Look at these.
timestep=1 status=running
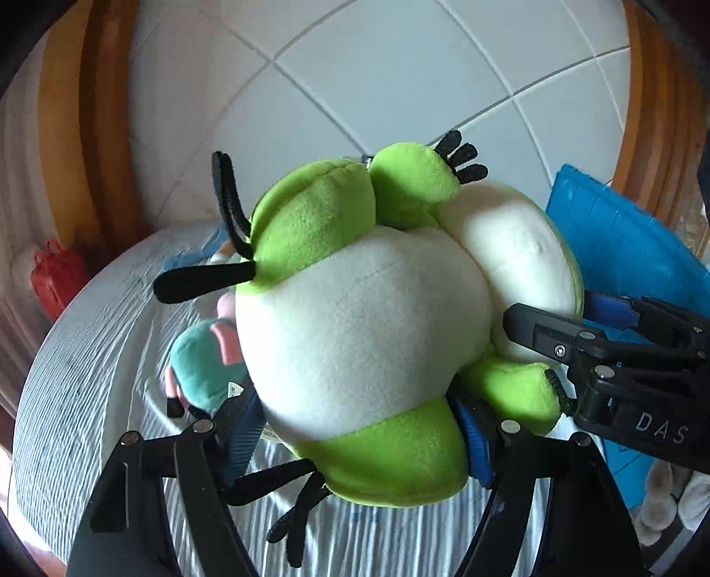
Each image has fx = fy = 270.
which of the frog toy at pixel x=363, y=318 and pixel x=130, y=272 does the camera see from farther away Pixel x=130, y=272.
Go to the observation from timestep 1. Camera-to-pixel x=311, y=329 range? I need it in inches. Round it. Roughly 3 in.
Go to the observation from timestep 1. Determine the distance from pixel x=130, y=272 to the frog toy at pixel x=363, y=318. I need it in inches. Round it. Roughly 26 in.
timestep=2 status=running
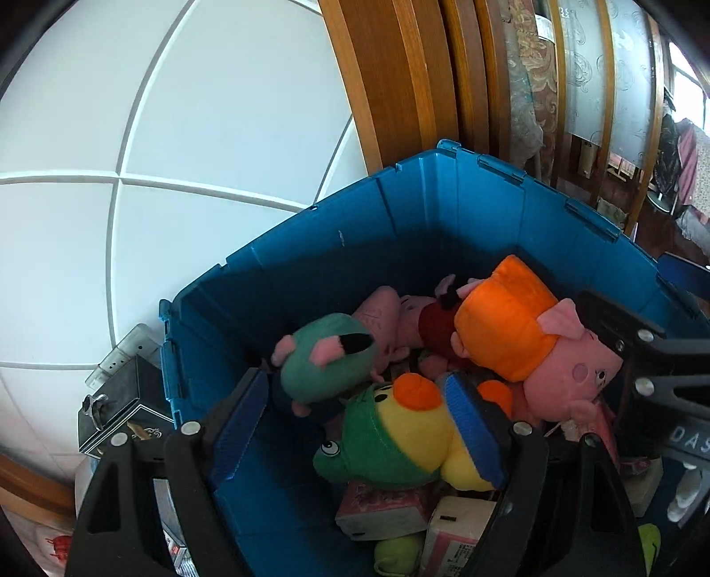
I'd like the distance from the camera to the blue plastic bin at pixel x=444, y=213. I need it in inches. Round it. Roughly 14 in.
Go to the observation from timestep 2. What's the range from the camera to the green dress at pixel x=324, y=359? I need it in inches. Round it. Roughly 9 in.
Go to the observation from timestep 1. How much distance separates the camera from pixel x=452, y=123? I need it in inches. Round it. Roughly 21 in.
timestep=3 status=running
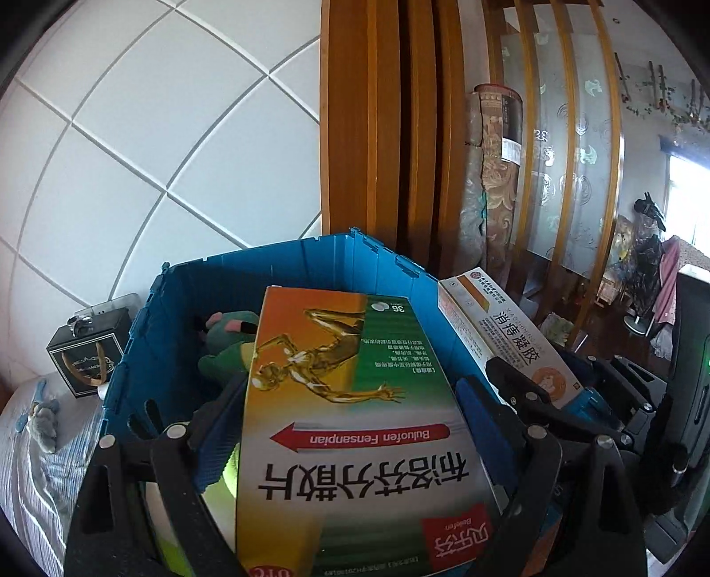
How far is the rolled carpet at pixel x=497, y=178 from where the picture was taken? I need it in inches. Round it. Roughly 34 in.
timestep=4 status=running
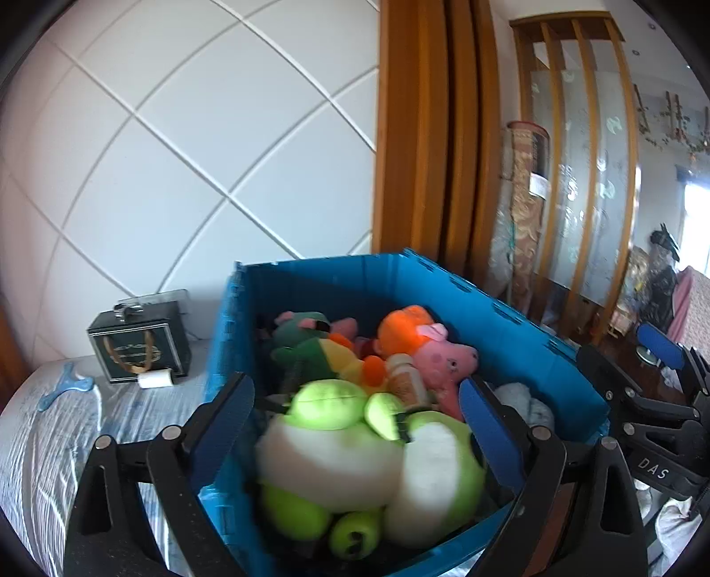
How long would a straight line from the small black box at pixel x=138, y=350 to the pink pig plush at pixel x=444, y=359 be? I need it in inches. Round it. Roughly 27 in.
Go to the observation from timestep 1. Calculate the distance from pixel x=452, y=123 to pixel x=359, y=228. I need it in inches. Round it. Roughly 25 in.
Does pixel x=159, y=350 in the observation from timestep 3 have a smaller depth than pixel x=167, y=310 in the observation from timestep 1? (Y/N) Y.
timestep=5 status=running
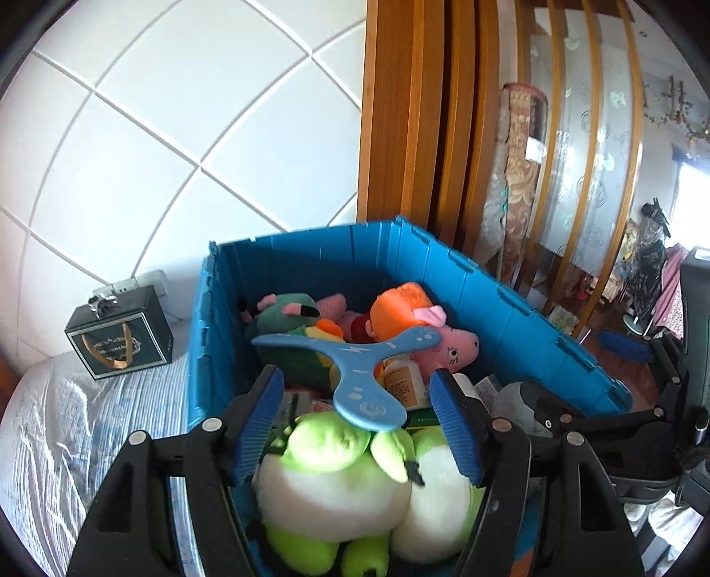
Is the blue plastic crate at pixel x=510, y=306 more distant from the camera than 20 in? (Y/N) N.
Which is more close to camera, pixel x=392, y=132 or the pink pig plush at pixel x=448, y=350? The pink pig plush at pixel x=448, y=350.
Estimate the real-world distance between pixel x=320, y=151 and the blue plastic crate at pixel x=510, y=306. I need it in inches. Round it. Roughly 26 in.
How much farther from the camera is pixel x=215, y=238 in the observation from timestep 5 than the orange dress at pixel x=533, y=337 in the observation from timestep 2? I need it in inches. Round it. 19 in.
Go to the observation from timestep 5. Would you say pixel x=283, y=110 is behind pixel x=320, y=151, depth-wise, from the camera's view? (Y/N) N.
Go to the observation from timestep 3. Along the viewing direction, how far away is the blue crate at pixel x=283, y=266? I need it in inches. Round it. Roughly 21 in.
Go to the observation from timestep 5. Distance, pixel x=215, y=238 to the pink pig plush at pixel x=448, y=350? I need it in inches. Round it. Roughly 27 in.
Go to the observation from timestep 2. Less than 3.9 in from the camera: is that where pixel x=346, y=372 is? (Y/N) N.
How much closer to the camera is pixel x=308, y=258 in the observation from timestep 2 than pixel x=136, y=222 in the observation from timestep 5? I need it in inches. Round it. 9 in.
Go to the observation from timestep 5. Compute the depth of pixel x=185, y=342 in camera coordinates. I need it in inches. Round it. Roughly 25 in.
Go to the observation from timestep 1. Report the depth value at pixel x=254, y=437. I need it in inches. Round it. Roughly 3 in.
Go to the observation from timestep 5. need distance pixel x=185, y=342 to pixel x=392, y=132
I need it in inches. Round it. Roughly 32 in.
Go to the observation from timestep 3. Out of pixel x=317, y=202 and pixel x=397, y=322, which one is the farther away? Pixel x=317, y=202.
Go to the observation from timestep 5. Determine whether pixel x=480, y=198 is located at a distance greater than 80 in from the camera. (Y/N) N.
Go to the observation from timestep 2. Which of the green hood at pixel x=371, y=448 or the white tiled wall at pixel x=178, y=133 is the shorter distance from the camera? The green hood.
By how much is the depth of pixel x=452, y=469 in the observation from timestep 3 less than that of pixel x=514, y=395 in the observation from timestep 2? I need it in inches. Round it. 6 in.
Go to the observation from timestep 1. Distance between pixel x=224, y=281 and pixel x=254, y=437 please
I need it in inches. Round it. Roughly 2 in.
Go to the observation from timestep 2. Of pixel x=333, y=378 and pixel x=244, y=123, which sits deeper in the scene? Pixel x=244, y=123.
